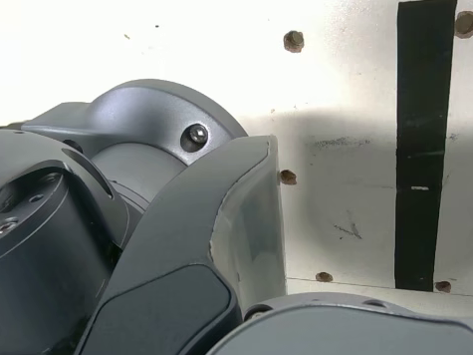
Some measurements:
Let's figure out how wide the thin black strip near (425, 21) is. Use a full sentence. A grasp on the thin black strip near (425, 21) requires a jaw opening of about 1.9 centimetres.
Depth of the thin black strip near (425, 21) from the viewer? Use a full sentence. Relative to the camera, the thin black strip near (425, 21) sits at a depth of 14.1 centimetres.
